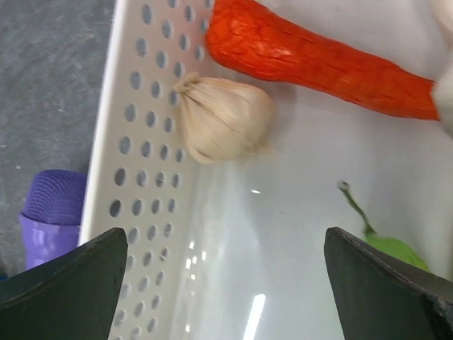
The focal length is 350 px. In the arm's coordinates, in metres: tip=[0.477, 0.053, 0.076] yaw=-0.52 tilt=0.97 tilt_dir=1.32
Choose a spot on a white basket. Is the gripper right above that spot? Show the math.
White basket: at (226, 321)
Spot straight below the gripper: (263, 226)
Error right in the picture ≈ -0.024 m
Error up in the picture ≈ -0.060 m
Picture right, in the arm's axes = (cos(yaw), sin(yaw)) = (cos(-0.52), sin(-0.52)) = (0.868, -0.497)
Picture up, in the arm's axes = (-sin(yaw), cos(yaw)) = (0.497, 0.868)
Move = error right × picture right + error up × picture up = -0.024 × (0.868, -0.497) + (-0.060) × (0.497, 0.868) = (-0.051, -0.040) m
Target = tip + move = (0.477, 0.053) + (-0.051, -0.040) = (0.426, 0.013) m
Distance to move = √((-0.051)² + (-0.040)²) = 0.065 m
Lined up (within 0.02 m)? 0.065 ≥ 0.02, so no
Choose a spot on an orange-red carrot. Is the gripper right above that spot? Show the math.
Orange-red carrot: at (259, 44)
Spot straight below the gripper: (263, 226)
Error right in the picture ≈ 0.009 m
Error up in the picture ≈ 0.091 m
Picture right, in the arm's axes = (cos(yaw), sin(yaw)) = (cos(-0.52), sin(-0.52)) = (0.868, -0.497)
Picture up, in the arm's axes = (-sin(yaw), cos(yaw)) = (0.497, 0.868)
Move = error right × picture right + error up × picture up = 0.009 × (0.868, -0.497) + 0.091 × (0.497, 0.868) = (0.053, 0.075) m
Target = tip + move = (0.477, 0.053) + (0.053, 0.075) = (0.530, 0.128) m
Distance to move = √(0.053² + 0.075²) = 0.092 m
Lined up (within 0.02 m)? 0.092 ≥ 0.02, so no
